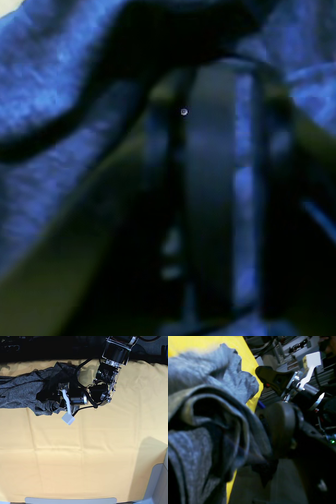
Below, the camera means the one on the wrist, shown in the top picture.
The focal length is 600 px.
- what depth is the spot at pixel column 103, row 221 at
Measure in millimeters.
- 83 mm.
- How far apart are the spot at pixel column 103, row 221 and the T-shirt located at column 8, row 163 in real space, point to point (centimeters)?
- approx 9.5 cm
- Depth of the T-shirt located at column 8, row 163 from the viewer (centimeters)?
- About 17.1 cm from the camera.
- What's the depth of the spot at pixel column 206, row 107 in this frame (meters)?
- About 0.100 m from the camera.
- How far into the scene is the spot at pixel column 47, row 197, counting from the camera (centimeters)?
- About 17.2 cm from the camera.
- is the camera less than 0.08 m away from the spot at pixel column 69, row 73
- nope
